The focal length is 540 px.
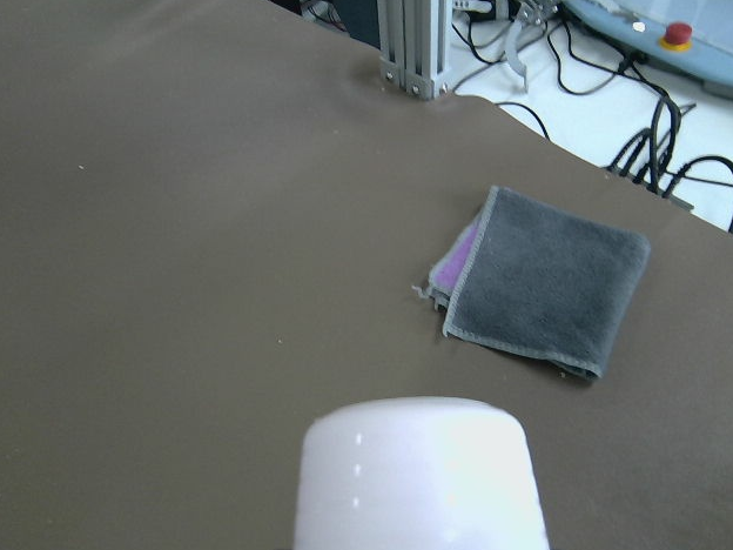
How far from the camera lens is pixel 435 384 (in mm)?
353

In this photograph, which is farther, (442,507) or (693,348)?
(693,348)

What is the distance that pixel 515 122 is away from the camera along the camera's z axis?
0.487m

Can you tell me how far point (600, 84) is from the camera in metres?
0.667

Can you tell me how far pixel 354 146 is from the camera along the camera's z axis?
0.489 meters

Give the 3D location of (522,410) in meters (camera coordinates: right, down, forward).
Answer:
(0.097, 0.085, 0.339)

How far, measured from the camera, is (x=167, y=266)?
430mm

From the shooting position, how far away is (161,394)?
0.367m

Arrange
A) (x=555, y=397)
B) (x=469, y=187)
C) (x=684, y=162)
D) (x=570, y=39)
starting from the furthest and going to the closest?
(x=570, y=39) → (x=684, y=162) → (x=469, y=187) → (x=555, y=397)

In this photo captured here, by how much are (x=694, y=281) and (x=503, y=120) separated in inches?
8.30

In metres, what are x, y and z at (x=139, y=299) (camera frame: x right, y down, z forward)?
(-0.172, 0.018, 0.414)

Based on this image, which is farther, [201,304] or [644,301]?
[201,304]

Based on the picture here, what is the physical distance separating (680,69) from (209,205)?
1.867 feet

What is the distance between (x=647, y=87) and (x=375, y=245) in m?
0.454

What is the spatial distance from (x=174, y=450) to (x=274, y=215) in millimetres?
198

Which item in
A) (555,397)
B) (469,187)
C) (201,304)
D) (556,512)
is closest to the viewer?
(556,512)

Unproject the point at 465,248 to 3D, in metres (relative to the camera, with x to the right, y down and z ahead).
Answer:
(0.074, -0.020, 0.405)

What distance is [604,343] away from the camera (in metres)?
0.347

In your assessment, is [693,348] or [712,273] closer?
[693,348]

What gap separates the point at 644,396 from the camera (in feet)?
1.106

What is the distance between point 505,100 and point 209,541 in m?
0.575

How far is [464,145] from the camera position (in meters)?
0.477

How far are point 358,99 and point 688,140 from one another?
37.1cm
